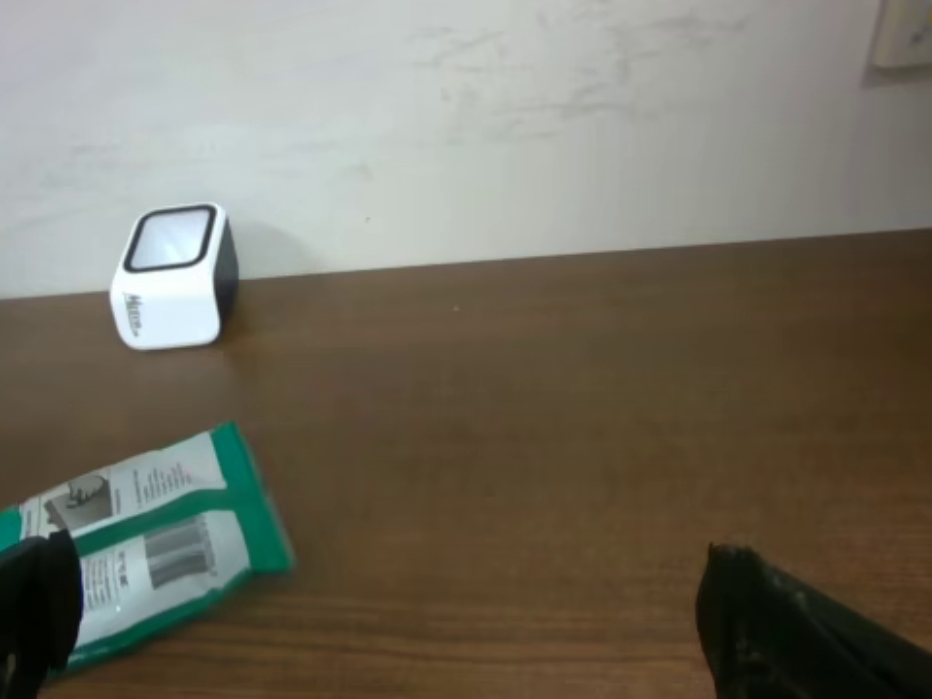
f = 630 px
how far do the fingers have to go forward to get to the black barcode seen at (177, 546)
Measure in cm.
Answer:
17.2cm
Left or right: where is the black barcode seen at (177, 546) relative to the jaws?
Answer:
left
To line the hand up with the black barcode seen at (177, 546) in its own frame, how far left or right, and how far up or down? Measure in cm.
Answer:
9.9cm left and 15.0cm down
